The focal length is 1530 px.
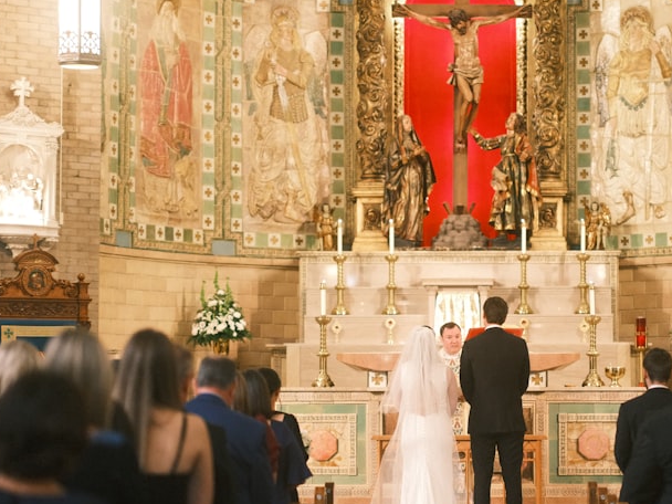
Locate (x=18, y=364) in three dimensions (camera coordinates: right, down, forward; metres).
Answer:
(-1.20, 0.42, 5.85)

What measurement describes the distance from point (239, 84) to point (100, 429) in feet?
46.7

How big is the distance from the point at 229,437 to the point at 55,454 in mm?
2770

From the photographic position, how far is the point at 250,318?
18.2 m

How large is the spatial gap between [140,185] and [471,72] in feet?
13.4

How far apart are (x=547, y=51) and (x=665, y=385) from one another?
418 inches

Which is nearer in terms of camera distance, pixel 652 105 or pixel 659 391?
pixel 659 391

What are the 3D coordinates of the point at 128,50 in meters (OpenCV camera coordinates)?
(-2.31, -2.25, 17.23)

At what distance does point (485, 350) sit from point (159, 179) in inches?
302

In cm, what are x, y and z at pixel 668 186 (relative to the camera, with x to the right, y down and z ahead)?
(401, -80, 1830)

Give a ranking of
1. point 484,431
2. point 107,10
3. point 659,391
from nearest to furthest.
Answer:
point 659,391
point 484,431
point 107,10

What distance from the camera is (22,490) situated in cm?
351

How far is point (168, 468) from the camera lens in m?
5.04

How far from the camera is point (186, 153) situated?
18.0m

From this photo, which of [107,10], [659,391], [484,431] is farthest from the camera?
[107,10]

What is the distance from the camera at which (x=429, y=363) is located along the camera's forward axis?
10.2 metres

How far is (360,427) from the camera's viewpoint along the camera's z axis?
554 inches

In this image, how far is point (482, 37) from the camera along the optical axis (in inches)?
750

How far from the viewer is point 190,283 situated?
17.9 m

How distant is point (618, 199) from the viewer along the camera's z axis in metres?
18.5

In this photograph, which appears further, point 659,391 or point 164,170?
point 164,170

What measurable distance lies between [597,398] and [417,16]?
20.3 ft
